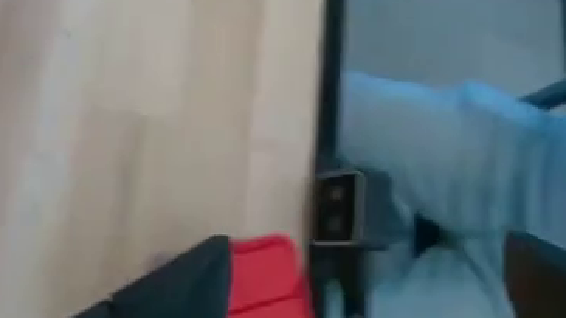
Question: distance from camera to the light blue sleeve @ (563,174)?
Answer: About 63.6 cm.

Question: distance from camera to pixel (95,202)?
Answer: About 26.3 cm.

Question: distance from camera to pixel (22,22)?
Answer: About 26.3 cm.

